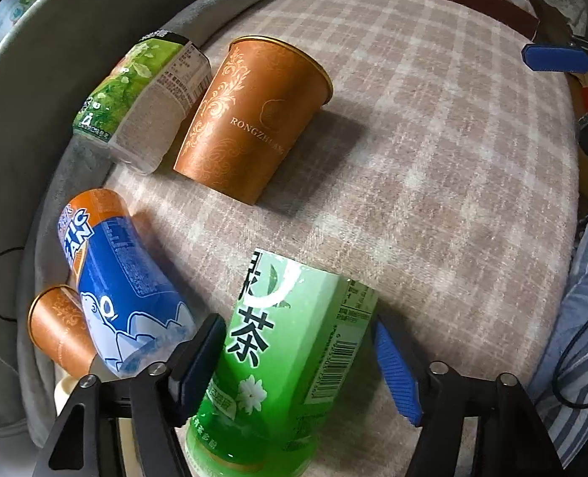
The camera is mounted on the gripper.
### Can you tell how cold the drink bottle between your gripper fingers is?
No, I can't tell its temperature from a photo.

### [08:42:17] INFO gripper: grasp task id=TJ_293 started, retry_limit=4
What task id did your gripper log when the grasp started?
TJ_293

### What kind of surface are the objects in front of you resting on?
They are resting on a beige and white plaid fabric surface with a grey padded edge.

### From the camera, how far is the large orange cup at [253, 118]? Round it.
12 cm

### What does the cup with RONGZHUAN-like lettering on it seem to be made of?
Paper or thin cardboard

